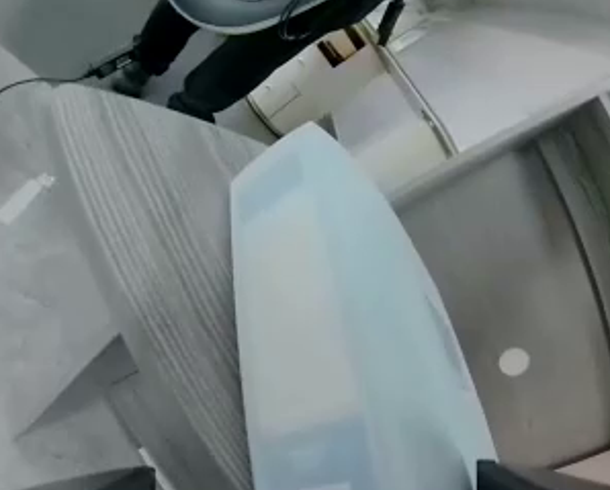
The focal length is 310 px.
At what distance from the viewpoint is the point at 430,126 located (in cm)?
134.4

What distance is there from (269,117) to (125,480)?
1.838 metres

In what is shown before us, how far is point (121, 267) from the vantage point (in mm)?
99

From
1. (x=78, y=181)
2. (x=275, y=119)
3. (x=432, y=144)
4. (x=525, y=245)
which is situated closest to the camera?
(x=78, y=181)

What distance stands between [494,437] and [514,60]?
2.639 m

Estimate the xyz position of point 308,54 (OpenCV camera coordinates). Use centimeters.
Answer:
(0.9, -99.0, 155.0)

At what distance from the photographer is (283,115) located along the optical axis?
5.645 feet

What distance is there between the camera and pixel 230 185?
0.182 m

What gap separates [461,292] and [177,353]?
0.464 m

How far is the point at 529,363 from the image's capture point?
1.341ft

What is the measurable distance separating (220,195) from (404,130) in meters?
1.463

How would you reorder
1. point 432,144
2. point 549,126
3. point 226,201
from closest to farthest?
point 226,201
point 549,126
point 432,144

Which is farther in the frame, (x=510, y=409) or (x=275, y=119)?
(x=275, y=119)

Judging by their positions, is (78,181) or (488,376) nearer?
(78,181)

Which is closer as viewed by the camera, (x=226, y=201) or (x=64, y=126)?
(x=64, y=126)

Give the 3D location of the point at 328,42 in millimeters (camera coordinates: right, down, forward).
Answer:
(108, -1031, 1495)

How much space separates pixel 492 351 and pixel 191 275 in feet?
1.634

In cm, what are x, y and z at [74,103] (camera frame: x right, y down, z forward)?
(-9.6, -6.4, 11.5)

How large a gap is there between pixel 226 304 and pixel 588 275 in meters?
0.524

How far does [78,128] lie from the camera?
4.41 inches

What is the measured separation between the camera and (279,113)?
1.709 metres

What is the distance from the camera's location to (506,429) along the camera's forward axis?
16.52 inches

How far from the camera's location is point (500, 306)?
16.92 inches
